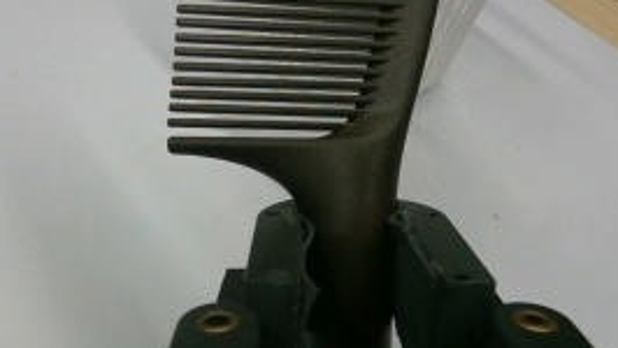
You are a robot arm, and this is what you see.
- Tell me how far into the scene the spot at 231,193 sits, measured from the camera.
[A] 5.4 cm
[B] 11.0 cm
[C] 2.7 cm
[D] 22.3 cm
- D
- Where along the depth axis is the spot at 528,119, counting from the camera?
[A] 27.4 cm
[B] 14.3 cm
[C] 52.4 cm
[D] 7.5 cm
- A
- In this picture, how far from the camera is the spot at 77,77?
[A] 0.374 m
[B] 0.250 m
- B
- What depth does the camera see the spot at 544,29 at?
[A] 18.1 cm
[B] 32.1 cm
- B
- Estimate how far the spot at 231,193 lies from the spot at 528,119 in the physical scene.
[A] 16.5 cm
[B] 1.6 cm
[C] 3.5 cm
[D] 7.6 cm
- A
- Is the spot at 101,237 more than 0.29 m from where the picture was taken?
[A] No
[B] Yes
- A
